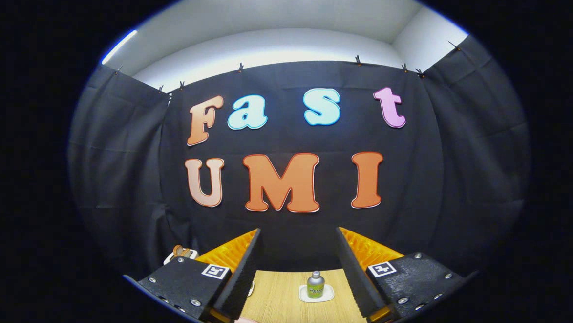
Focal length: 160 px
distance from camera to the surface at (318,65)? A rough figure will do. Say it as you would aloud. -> seventy-two centimetres
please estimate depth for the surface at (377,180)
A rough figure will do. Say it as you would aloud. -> sixty-four centimetres
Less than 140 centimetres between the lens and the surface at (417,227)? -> yes
